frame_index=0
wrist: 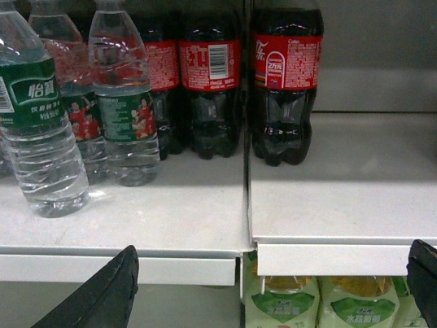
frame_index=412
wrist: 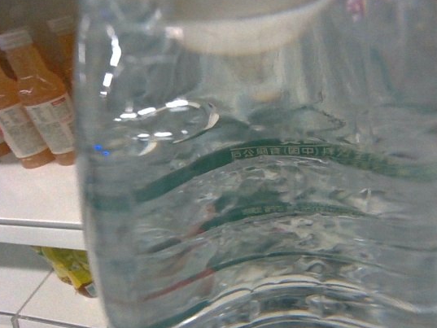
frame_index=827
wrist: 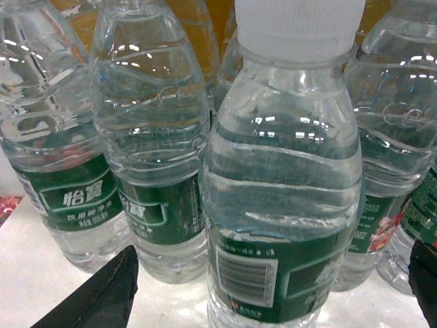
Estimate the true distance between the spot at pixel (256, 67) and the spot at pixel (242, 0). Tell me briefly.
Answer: 1.6 centimeters or so.
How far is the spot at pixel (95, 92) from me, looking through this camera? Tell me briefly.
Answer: Its depth is about 16.5 centimeters.
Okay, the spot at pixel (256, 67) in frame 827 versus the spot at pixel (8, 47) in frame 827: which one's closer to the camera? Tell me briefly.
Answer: The spot at pixel (256, 67) in frame 827 is in front.
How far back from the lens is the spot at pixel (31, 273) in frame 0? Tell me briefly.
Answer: It's roughly 32.0 centimeters from the lens.
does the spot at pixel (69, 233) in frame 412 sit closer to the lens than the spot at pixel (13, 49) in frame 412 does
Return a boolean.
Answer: True
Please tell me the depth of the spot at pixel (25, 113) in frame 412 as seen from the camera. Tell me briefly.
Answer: Estimated at 53.9 centimeters.
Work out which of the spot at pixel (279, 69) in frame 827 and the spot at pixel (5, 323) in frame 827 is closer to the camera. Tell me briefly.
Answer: the spot at pixel (279, 69) in frame 827
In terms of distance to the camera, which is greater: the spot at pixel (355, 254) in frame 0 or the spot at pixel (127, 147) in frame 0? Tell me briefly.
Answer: the spot at pixel (127, 147) in frame 0
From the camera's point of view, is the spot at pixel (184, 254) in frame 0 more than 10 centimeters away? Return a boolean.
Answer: True
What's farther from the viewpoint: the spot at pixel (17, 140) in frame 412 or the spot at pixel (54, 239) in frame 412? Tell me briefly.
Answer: I think the spot at pixel (17, 140) in frame 412.
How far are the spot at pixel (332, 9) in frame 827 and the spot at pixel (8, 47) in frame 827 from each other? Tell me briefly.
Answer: Around 15.5 centimeters.
